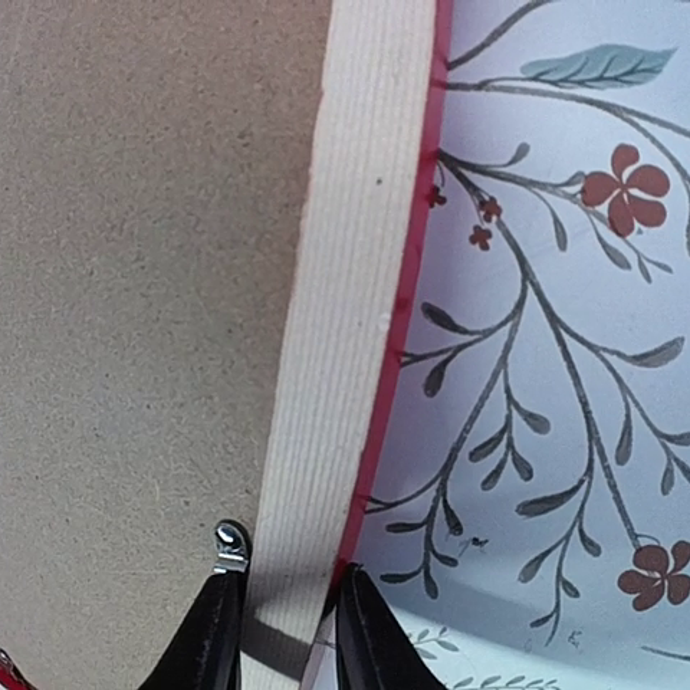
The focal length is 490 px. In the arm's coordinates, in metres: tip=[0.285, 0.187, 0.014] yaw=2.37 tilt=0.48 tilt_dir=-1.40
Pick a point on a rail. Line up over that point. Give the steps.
Rail: at (358, 259)
Where the gripper would land: (287, 593)
Error right in the picture ≈ 0.014 m
Error up in the picture ≈ 0.067 m
Picture right, in the arm's axes = (cos(yaw), sin(yaw)) = (cos(2.37), sin(2.37)) = (-0.717, 0.697)
Picture up, in the arm's axes = (-sin(yaw), cos(yaw)) = (-0.697, -0.717)
Move = error right × picture right + error up × picture up = 0.014 × (-0.717, 0.697) + 0.067 × (-0.697, -0.717) = (-0.057, -0.038) m
Target = tip + move = (0.285, 0.187) + (-0.057, -0.038) = (0.228, 0.149) m
Distance to move = √((-0.057)² + (-0.038)²) = 0.069 m
Lined up before moving (within 0.02 m)? 0.069 ≥ 0.02, so no
